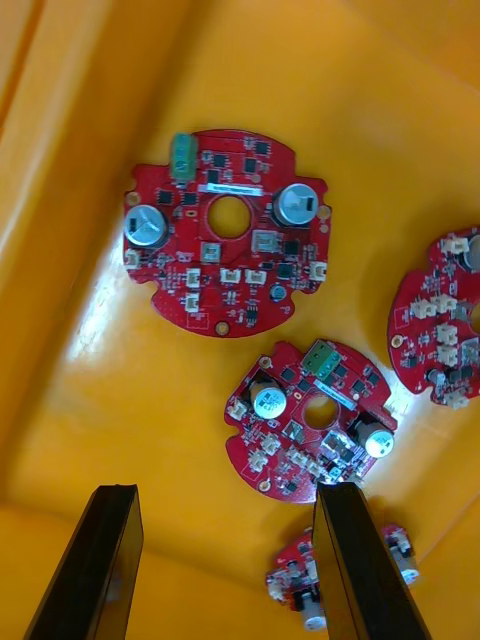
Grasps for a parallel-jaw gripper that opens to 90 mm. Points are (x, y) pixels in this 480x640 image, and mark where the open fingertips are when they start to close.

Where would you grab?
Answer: [[269, 168], [310, 248]]

